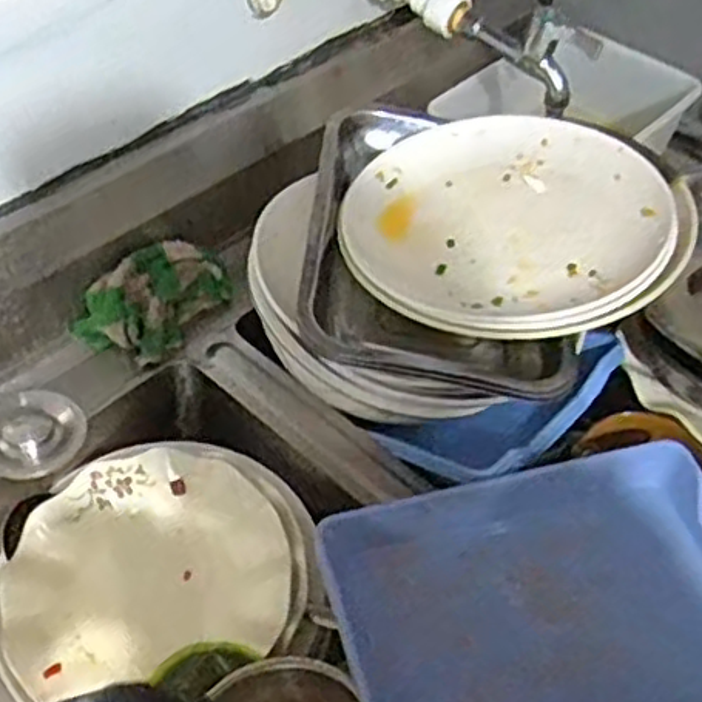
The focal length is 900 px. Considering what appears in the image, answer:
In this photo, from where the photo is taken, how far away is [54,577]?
2.212 ft

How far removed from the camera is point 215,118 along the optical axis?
0.855 metres

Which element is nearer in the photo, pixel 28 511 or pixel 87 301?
pixel 28 511

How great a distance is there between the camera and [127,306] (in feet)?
2.543

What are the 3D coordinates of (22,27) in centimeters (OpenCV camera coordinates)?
(-24.6, -24.2, 68.6)

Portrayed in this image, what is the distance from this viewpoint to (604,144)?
0.804m

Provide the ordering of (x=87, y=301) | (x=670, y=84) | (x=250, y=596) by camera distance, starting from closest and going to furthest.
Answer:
(x=250, y=596), (x=87, y=301), (x=670, y=84)

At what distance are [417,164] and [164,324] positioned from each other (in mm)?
264

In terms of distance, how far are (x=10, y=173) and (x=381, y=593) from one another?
1.415ft

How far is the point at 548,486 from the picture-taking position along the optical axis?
2.195 ft

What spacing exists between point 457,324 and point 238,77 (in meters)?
0.350

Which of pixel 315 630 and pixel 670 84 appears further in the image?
pixel 670 84

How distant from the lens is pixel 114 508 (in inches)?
28.07

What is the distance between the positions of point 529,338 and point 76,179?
15.73 inches

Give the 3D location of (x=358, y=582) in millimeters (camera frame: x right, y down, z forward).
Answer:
(5, 155, 599)

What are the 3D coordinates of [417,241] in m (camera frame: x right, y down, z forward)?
(0.054, -0.089, 0.744)

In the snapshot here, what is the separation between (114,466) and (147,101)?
1.046ft

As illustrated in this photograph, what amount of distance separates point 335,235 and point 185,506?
24.8 cm

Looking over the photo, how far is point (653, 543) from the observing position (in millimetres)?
658

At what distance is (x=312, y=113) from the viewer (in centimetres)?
112.3

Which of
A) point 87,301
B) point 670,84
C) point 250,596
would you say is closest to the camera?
point 250,596

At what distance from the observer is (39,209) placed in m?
0.732
